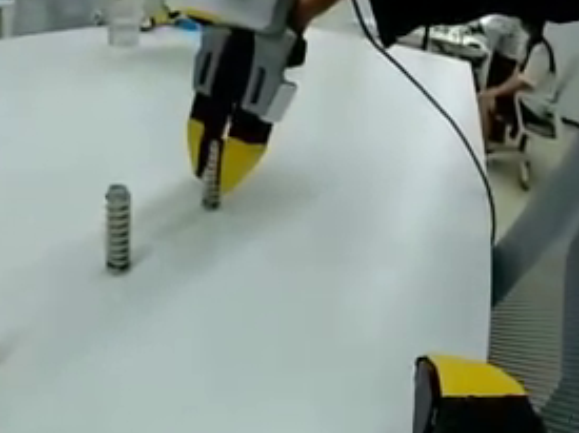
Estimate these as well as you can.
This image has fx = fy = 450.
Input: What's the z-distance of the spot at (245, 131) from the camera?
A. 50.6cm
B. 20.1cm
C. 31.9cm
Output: C.
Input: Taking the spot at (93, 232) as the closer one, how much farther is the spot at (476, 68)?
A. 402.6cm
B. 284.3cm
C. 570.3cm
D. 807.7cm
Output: B.
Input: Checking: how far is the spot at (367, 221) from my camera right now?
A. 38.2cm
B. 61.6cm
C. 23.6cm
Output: A.
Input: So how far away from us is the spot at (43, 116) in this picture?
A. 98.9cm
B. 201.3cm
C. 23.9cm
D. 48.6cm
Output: D.
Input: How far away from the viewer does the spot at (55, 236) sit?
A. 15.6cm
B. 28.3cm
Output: B.
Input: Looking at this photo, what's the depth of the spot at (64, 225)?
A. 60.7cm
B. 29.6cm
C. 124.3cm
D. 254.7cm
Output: B.
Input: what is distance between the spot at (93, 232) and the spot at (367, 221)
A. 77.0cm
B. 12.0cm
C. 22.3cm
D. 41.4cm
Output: C.
